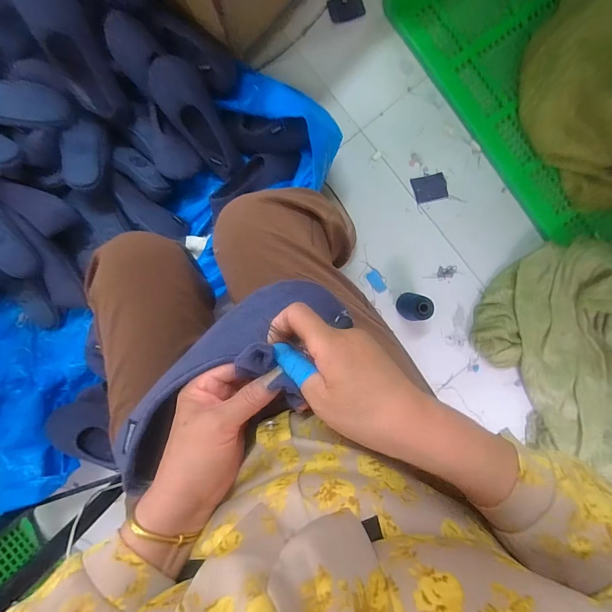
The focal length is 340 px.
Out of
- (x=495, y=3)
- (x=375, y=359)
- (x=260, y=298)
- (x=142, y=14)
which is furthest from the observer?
(x=495, y=3)

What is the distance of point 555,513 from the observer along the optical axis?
21.1 centimetres

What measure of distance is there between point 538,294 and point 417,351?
303mm

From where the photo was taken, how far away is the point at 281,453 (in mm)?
282

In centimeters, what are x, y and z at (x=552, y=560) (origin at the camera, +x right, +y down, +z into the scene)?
(15.8, 16.3, 21.7)

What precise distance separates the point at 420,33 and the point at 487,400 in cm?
89.8

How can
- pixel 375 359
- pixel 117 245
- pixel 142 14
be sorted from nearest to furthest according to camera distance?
1. pixel 375 359
2. pixel 117 245
3. pixel 142 14

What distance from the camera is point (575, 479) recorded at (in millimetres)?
228

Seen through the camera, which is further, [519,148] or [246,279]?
[519,148]

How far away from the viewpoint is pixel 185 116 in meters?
0.720

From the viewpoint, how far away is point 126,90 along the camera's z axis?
2.383 ft

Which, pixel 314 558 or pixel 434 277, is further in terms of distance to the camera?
pixel 434 277

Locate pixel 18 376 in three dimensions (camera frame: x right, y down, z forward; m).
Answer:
(-0.688, 0.169, 0.811)

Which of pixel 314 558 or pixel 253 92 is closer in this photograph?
pixel 314 558

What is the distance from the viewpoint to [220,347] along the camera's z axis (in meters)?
0.291

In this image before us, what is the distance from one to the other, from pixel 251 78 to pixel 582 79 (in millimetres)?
671

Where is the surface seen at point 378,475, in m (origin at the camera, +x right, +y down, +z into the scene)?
(0.054, 0.128, 0.255)

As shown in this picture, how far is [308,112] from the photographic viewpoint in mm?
602

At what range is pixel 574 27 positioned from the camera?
2.246ft

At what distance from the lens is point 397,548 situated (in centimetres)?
18.9

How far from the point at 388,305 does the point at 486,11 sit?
0.724 meters

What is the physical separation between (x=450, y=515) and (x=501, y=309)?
2.216ft

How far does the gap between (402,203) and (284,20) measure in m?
0.513
